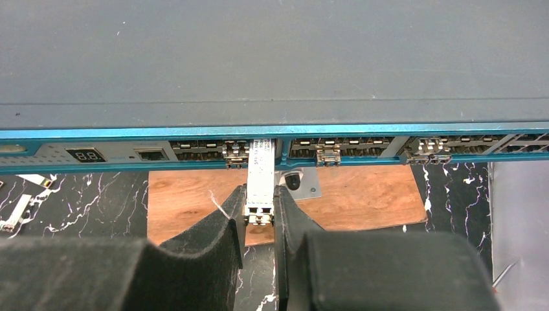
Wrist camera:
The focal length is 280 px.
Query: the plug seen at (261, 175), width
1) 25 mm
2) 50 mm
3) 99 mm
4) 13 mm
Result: 4) 13 mm
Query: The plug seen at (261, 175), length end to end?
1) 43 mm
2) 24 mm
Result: 1) 43 mm
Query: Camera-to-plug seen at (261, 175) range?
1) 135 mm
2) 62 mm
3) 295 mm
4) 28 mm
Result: 1) 135 mm
